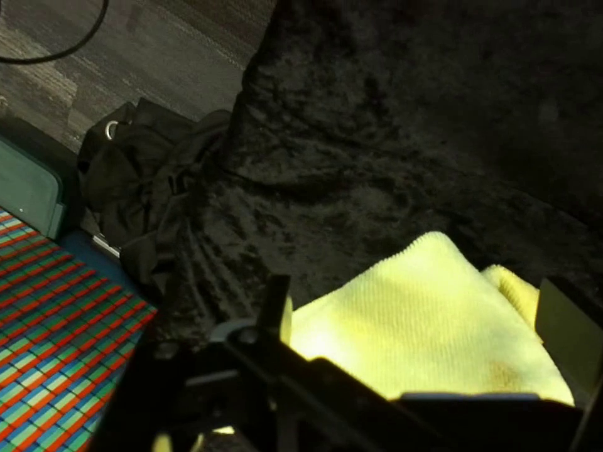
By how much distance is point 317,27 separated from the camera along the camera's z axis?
0.692 ft

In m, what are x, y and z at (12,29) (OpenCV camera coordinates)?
(-0.819, -0.560, 1.366)

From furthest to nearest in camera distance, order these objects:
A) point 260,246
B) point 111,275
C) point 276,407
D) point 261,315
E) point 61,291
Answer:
point 111,275 → point 61,291 → point 260,246 → point 261,315 → point 276,407

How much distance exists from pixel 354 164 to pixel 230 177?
0.068m

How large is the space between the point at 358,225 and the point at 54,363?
1014 millimetres

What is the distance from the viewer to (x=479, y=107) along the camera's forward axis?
0.651 ft

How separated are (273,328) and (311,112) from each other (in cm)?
13.0

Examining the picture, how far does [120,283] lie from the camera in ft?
4.309

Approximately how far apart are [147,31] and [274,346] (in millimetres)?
1312

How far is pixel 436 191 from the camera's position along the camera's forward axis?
0.706 feet

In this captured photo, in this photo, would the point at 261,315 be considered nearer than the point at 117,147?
Yes

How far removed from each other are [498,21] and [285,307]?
0.148 metres

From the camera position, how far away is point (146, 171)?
4.212ft

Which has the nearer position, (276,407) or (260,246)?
(276,407)

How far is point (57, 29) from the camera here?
1.319 metres

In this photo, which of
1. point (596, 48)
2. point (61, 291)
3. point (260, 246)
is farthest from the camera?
point (61, 291)

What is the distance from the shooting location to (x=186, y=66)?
1.238m

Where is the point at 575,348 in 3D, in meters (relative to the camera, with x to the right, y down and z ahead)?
(0.081, 0.036, 0.132)

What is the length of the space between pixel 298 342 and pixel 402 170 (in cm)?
9.3

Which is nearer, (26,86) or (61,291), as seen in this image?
(61,291)

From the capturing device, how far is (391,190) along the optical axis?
0.222m

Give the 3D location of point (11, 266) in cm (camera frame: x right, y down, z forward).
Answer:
(-72.9, 10.3, 120.9)

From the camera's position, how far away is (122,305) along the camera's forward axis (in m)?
1.249
